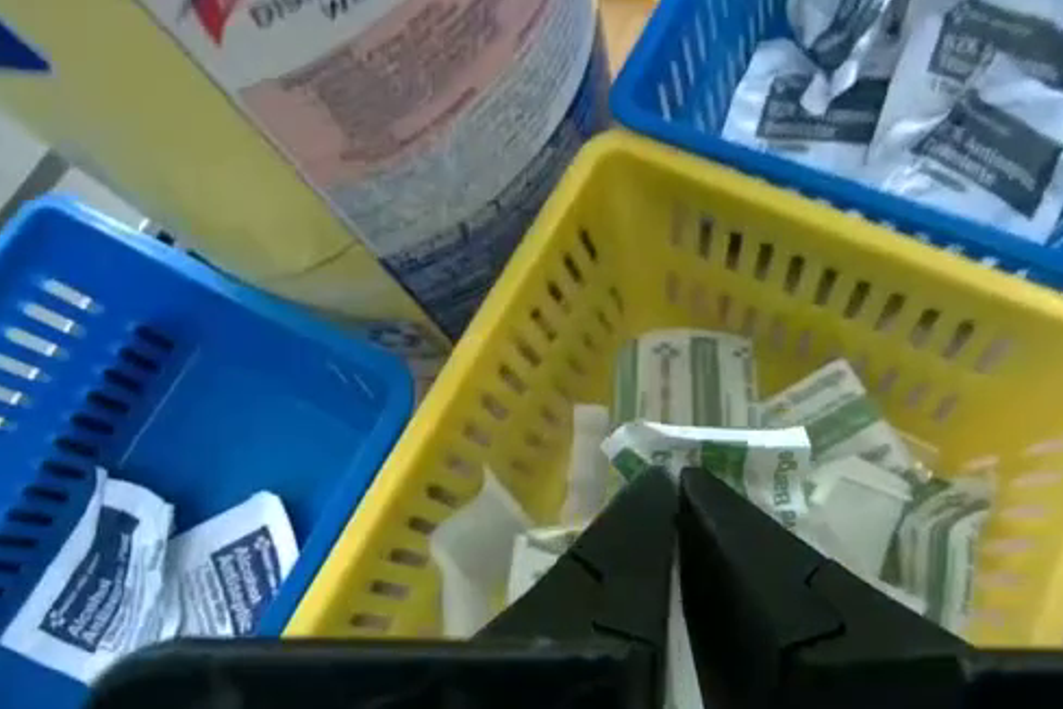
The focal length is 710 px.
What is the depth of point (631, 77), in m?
0.148
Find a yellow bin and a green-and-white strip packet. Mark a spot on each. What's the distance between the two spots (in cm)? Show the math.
Yellow bin: pixel (1007, 370), depth ≈ 13.9 cm
Green-and-white strip packet: pixel (683, 370), depth ≈ 17.1 cm
Difference across the image ≈ 6.2 cm
Depth difference = 17.1 - 13.9 = 3.2 cm
Straight-line distance = √(difference across the image² + depth difference²) = √(6.2² + 3.2²) = 7.0 cm
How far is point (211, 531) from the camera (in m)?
0.186
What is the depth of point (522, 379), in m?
0.153
